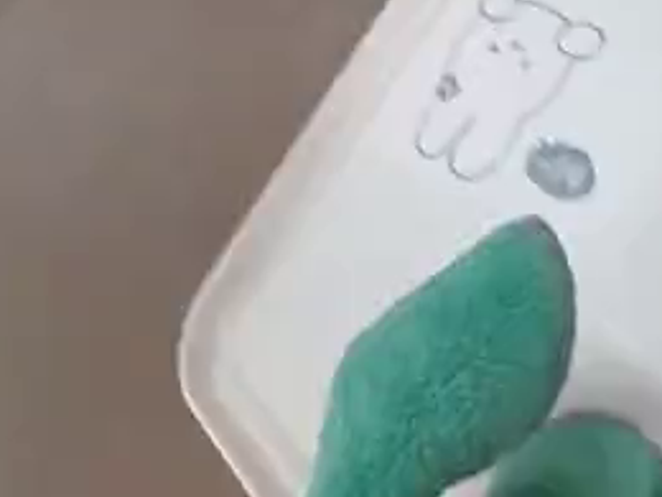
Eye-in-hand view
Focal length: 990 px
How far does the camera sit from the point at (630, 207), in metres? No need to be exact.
approximately 0.27 m

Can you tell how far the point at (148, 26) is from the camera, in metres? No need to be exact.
approximately 0.51 m

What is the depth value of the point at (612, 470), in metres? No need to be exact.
approximately 0.20 m

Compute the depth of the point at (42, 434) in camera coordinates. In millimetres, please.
approximately 441 mm

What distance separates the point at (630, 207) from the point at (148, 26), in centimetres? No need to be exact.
approximately 31 cm

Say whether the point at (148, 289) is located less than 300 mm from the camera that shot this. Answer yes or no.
no

